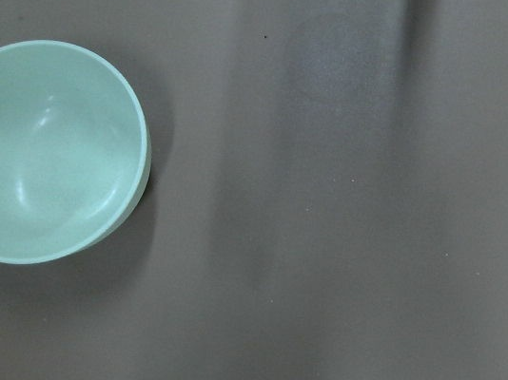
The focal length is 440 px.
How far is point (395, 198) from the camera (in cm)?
31.0
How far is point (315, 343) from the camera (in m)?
0.297
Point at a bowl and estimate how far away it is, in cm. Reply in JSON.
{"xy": [74, 141], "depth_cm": 31.1}
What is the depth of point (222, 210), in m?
0.309
